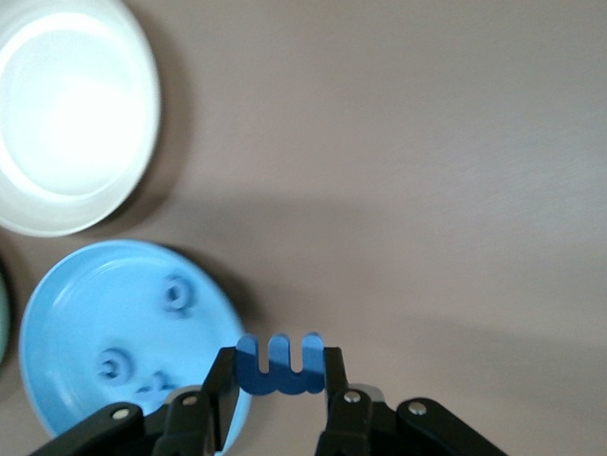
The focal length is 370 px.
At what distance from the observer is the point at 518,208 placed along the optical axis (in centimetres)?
25.0

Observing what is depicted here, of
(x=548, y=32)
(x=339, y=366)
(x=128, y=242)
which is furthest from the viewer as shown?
(x=128, y=242)

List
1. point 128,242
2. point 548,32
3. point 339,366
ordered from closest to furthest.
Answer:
1. point 339,366
2. point 548,32
3. point 128,242

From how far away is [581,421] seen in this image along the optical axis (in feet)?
0.83

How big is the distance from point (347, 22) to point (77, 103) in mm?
230

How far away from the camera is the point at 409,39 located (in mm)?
255

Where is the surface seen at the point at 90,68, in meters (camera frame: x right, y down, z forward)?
(-0.176, -0.132, 0.305)

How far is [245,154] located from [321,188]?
0.06 m

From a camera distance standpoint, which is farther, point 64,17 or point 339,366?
point 64,17

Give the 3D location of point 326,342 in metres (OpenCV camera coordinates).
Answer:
(0.018, 0.088, 0.283)

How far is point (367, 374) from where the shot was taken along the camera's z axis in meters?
0.28

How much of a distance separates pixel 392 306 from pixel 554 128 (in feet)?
0.53

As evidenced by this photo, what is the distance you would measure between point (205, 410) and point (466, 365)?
21.7cm

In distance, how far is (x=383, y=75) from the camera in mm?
259

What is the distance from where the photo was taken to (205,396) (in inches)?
4.66

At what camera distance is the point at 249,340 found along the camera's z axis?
0.15 m

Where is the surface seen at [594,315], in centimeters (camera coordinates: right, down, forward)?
(19.6, 5.9, 24.6)

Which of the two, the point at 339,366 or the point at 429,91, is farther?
the point at 429,91

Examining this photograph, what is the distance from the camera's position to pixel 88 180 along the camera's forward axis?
0.31 m

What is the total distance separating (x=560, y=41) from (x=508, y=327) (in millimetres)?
192

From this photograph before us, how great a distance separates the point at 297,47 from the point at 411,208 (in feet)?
0.47

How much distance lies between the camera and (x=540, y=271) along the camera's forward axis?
0.821 ft

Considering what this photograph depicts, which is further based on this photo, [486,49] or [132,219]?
[132,219]
